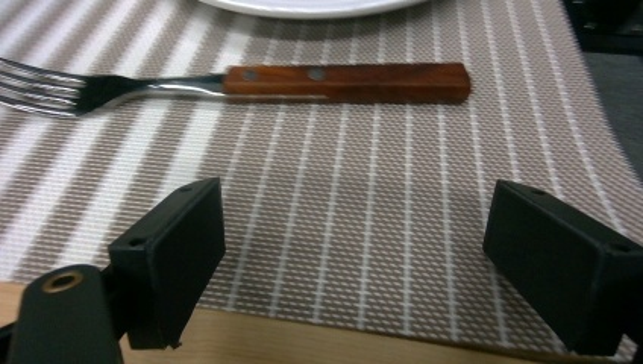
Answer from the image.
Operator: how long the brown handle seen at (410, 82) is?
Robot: 98mm
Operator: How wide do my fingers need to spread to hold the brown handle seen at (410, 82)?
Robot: 14mm
